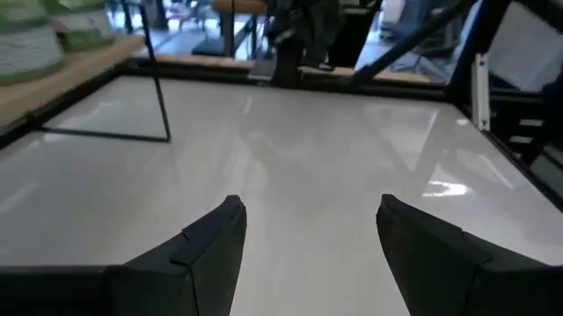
(1) At what distance from the camera does the spot at pixel <309, 175> appear? I need it in mm.
Solution: approx. 388mm
(2) At what distance from the camera does the spot at pixel <546, 248> appear? I need it in mm.
Solution: approx. 308mm
(3) At what distance from the camera does the spot at pixel <465, 267> appear? I need it in mm.
Solution: approx. 60mm
(4) At what distance from the camera does the spot at pixel <477, 126> appear? I need it in mm.
Solution: approx. 541mm
